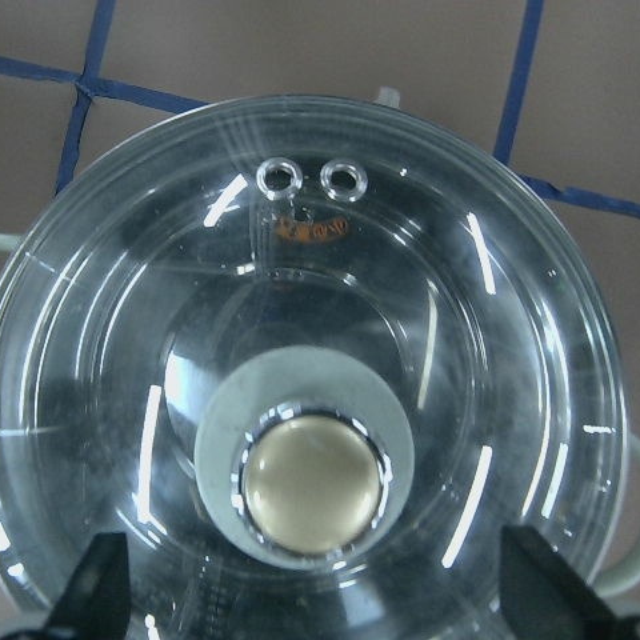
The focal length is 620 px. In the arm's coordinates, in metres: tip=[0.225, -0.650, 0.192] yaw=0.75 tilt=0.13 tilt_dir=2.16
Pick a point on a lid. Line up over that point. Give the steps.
Lid: pixel (310, 360)
Going straight down, the gripper lands at: (309, 540)
Error right in the image ~ 0.003 m
Error up in the image ~ 0.046 m
Image right, in the arm's axes = (cos(yaw), sin(yaw)) = (cos(0.75), sin(0.75)) = (0.732, 0.682)
Image up, in the arm's axes = (-sin(yaw), cos(yaw)) = (-0.682, 0.732)
Move = error right * image right + error up * image up = 0.003 * (0.732, 0.682) + 0.046 * (-0.682, 0.732) = (-0.029, 0.036) m
Target = tip + move = (0.225, -0.650) + (-0.029, 0.036) = (0.196, -0.614) m
Length of the move = sqrt((-0.029)**2 + 0.036**2) = 0.046 m
Lined up before the move (within 0.02 m)? 0.046 >= 0.02, so no
